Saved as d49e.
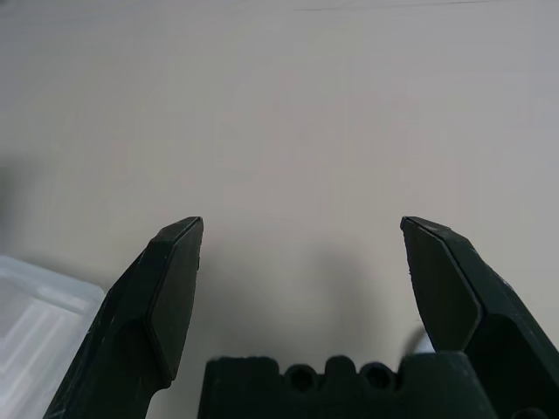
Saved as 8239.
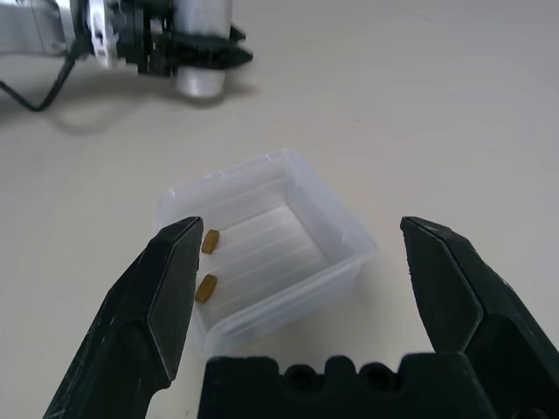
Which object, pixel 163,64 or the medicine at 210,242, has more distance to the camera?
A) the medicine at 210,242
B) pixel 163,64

B

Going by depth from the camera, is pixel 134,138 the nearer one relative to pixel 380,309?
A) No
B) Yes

A

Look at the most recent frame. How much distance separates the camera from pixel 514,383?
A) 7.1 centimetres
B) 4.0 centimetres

A

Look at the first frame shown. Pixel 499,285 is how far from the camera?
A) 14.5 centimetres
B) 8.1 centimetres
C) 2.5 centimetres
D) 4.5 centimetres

B

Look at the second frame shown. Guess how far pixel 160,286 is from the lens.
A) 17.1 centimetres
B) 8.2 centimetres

B

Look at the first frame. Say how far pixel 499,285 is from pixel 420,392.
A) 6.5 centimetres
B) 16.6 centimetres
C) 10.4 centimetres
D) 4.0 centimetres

D

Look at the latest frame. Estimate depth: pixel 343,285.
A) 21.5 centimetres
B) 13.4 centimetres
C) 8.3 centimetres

A

